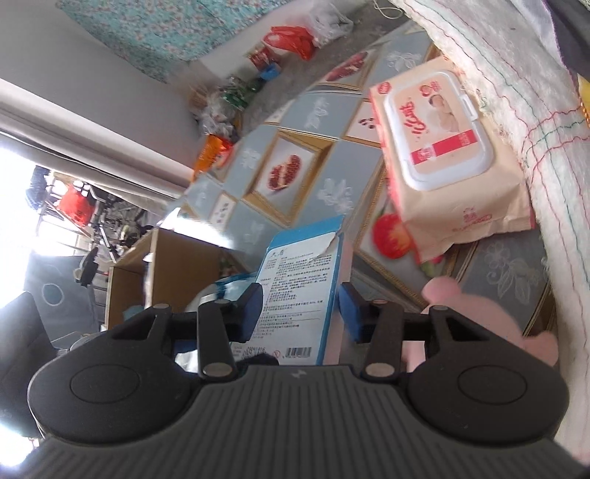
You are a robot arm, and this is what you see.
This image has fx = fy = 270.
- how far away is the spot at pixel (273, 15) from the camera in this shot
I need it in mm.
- About 1204 mm
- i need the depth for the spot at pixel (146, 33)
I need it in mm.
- About 1147 mm
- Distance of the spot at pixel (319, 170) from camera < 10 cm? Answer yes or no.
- No
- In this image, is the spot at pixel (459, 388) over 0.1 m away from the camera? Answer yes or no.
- No
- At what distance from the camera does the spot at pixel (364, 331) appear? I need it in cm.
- About 8.9 cm
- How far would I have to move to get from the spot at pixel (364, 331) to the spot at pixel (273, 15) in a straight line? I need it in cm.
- About 166.9 cm
